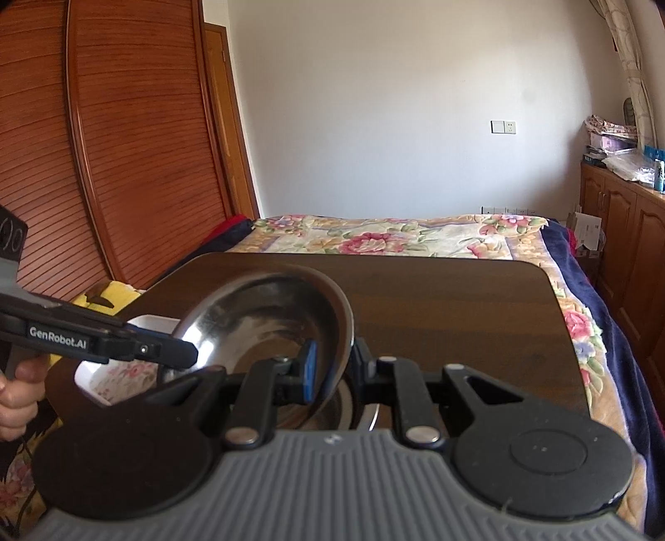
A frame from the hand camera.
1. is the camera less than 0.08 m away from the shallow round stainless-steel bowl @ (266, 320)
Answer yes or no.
no
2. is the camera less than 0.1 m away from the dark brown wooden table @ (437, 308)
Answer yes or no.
no
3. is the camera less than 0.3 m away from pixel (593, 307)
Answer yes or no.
no
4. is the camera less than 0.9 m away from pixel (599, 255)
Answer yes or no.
no
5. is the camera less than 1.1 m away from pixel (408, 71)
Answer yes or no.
no
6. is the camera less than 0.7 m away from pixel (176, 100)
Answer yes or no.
no
